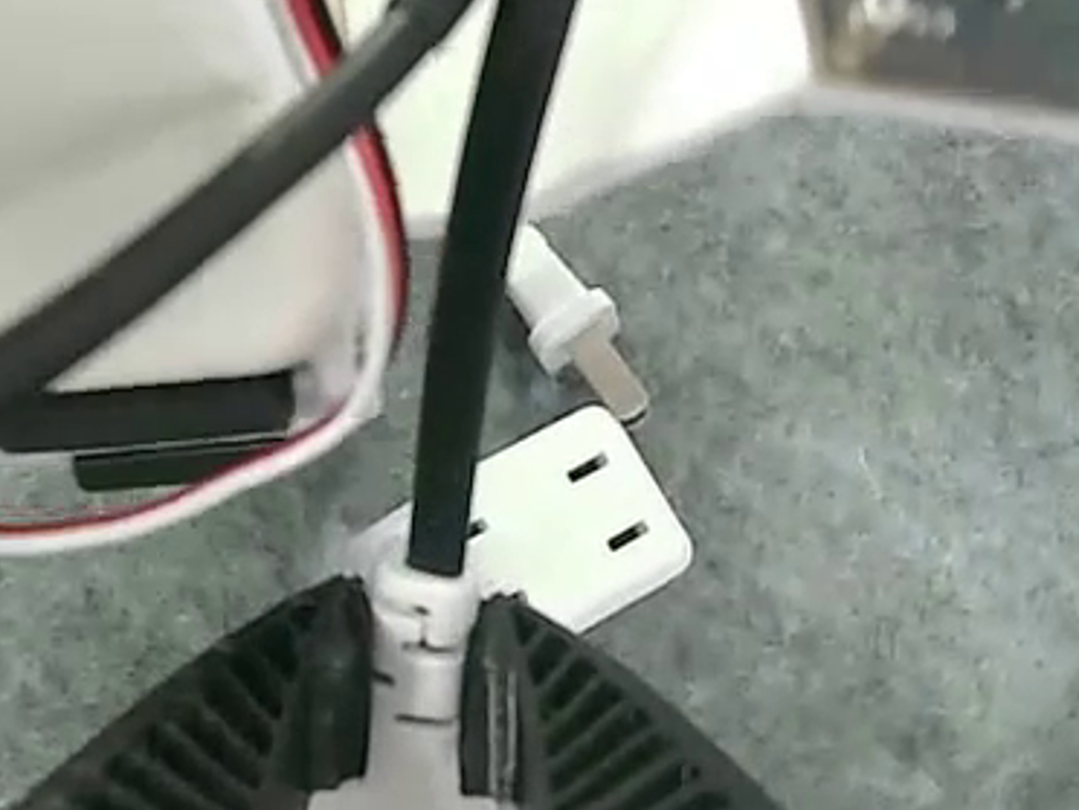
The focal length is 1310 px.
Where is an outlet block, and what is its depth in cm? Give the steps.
Location: (540, 521)
Edge pixels: (517, 441), (612, 614)
Span in the image = √((612 − 517)² + (614 − 441)²) = 197 px
Physical span ≈ 3.2 cm
Distance from the camera = focal length × physical span ÷ span in the image = 1310 × 3.2 ÷ 197 = 21.3 cm
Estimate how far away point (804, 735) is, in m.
0.221
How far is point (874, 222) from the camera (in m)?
0.245
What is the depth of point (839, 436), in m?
0.234
